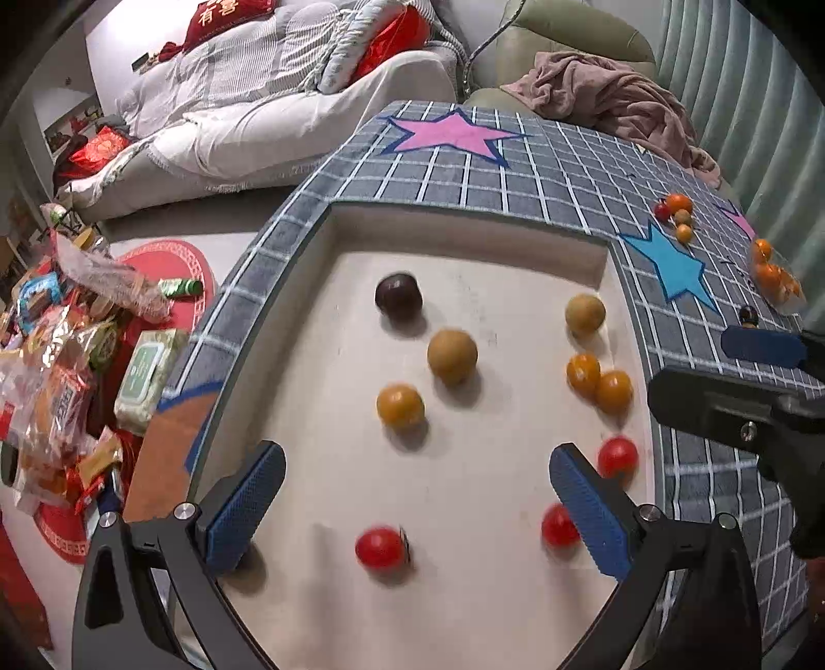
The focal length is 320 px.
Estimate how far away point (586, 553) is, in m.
0.117
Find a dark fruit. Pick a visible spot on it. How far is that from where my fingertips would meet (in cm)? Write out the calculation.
Where the fingertips would meet: at (415, 435), depth ≈ 13.1 cm
Dark fruit: at (399, 299), depth ≈ 17.3 cm
Forward = object depth − fingertip depth = 17.3 − 13.1 = 4.2 cm
Right of the fingertips ≈ -0.9 cm
Down from the fingertips ≈ -6.4 cm
Total distance = √(forward² + right² + down²) = √(4.2² + (-0.9)² + (-6.4)²) = 7.7 cm
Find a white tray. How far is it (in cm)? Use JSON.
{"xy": [485, 599], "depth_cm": 10.9}
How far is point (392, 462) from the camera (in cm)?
14.4
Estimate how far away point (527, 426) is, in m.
0.153
